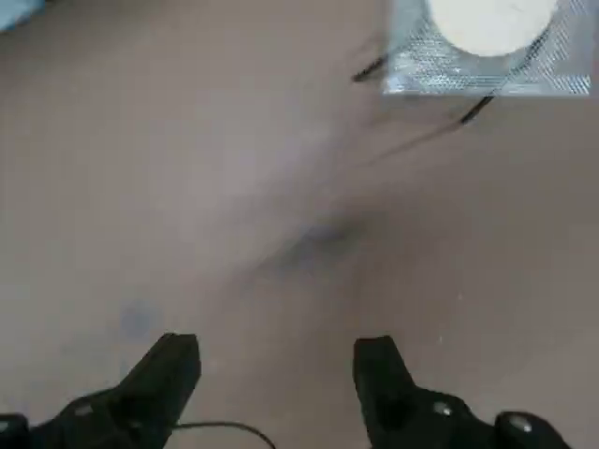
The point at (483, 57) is 12.2 centimetres above the tabletop.
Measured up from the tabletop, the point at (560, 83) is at 12.1 centimetres.
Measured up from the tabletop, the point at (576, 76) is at 12.0 centimetres.
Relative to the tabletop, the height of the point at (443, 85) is 11.2 centimetres.
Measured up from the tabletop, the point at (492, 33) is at 12.4 centimetres.
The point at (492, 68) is 12.1 centimetres above the tabletop.
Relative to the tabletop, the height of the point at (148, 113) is 0.0 centimetres.
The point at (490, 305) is 0.0 centimetres above the tabletop.
